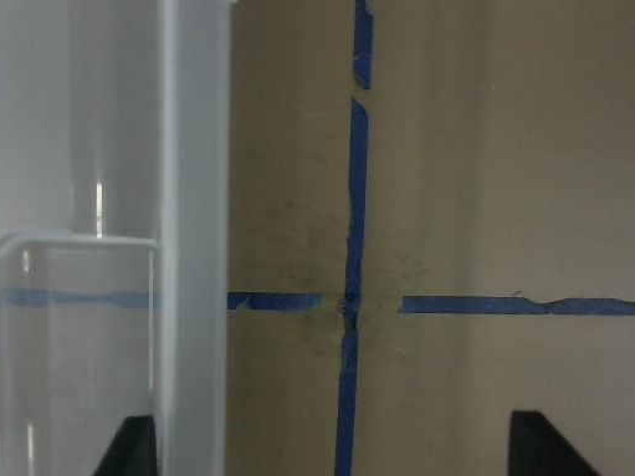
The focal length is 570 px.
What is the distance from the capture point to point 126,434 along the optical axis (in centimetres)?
13.3

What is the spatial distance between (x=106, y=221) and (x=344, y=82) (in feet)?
0.486

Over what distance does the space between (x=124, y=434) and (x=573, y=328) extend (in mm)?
284

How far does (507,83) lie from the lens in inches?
12.44

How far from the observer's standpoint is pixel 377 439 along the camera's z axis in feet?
1.114

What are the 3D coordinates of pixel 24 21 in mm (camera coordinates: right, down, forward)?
(-151, -112, 286)

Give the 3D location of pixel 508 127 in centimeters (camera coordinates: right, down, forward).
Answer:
(10.6, -6.1, 32.0)

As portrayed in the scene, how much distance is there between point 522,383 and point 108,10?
31.0 cm

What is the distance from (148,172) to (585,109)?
9.55 inches

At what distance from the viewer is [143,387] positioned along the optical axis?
311 millimetres

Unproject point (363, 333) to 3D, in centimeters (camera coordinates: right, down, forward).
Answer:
(2.6, 5.4, 32.9)

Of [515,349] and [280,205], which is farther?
[515,349]

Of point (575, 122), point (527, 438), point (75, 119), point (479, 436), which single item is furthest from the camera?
point (479, 436)

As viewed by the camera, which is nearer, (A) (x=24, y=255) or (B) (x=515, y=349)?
(A) (x=24, y=255)

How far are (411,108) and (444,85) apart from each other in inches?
0.85

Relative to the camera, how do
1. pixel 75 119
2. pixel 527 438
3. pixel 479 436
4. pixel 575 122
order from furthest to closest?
1. pixel 479 436
2. pixel 575 122
3. pixel 75 119
4. pixel 527 438

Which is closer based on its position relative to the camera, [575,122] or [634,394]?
[575,122]

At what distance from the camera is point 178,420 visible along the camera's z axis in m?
0.254

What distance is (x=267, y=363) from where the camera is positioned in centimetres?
32.6

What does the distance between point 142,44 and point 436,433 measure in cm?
27.3

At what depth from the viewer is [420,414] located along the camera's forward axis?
0.340 metres

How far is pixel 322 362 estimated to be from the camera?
1.081 feet

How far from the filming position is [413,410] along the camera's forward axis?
33.9 cm
